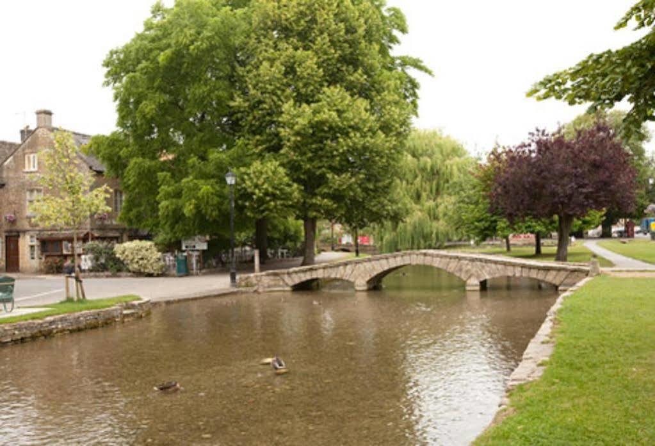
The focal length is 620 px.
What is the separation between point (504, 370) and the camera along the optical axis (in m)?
12.1

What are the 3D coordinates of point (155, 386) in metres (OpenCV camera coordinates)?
(-3.28, 3.12, 11.91)

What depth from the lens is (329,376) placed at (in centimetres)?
1236

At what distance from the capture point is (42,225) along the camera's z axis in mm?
23422

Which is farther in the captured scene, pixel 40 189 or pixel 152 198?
pixel 40 189

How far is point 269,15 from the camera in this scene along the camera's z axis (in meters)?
32.8

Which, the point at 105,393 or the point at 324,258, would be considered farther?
the point at 324,258

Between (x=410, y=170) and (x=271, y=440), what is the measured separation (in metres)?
37.5

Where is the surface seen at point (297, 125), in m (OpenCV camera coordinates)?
(-1.43, -4.65, 29.77)

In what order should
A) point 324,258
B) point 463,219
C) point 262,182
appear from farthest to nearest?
point 324,258, point 463,219, point 262,182

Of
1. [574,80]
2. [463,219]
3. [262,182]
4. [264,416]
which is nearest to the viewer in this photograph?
[574,80]

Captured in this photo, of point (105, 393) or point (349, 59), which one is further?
point (349, 59)

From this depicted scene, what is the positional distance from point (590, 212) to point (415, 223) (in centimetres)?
1110

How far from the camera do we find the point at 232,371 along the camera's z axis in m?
13.0

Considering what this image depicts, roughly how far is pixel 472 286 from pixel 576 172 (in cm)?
798

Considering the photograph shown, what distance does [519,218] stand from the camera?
3406 centimetres

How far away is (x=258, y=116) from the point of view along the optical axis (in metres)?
32.1

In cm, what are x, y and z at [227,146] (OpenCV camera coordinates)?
(-556, -426, 3478)

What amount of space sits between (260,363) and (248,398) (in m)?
2.74

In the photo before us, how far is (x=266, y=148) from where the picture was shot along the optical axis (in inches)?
1291

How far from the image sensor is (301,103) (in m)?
32.1

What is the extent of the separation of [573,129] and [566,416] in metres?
53.1

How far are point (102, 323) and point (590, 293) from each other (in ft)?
48.1
